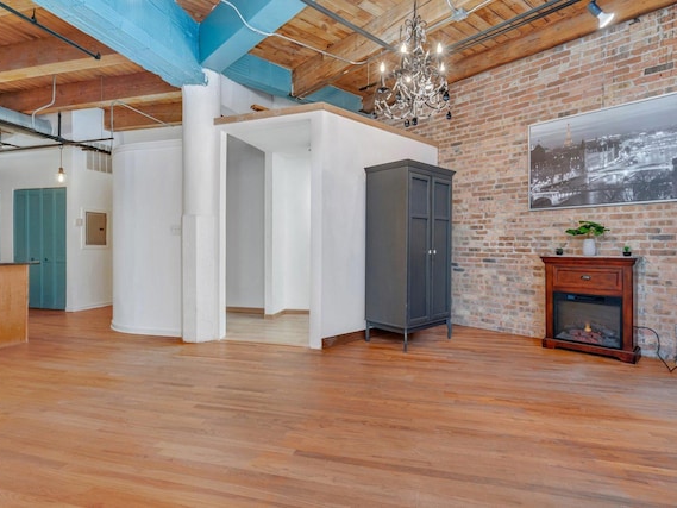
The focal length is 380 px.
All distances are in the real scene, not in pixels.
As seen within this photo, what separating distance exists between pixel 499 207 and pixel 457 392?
3038 mm

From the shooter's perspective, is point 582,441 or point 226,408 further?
point 226,408

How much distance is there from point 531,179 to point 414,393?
334cm

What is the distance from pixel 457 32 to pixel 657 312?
3.91m

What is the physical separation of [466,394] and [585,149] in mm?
3271

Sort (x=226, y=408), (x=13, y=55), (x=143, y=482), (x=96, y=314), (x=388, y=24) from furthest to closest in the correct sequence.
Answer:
1. (x=96, y=314)
2. (x=13, y=55)
3. (x=388, y=24)
4. (x=226, y=408)
5. (x=143, y=482)

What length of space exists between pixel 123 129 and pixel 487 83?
684 centimetres

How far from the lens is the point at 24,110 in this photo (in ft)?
21.7

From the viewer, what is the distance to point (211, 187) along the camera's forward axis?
15.9 feet

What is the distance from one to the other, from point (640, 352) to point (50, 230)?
9.76 metres

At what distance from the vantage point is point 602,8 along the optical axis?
406 cm

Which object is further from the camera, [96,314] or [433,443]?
[96,314]

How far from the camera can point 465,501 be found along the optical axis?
1.75m

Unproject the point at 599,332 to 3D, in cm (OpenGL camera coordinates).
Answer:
(285, -86, -411)

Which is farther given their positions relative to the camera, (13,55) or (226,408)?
(13,55)

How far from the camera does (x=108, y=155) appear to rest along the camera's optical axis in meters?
8.18

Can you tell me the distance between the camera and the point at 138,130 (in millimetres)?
7894

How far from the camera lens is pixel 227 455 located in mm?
2156

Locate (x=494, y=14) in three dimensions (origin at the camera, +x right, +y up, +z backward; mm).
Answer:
(1795, 2749, -4353)

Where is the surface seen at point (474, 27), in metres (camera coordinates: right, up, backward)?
(1.66, 2.76, -4.63)

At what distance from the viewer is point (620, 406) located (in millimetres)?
2784

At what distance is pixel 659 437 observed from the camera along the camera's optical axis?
2.32 meters

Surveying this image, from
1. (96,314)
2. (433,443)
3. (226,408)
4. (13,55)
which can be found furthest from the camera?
(96,314)
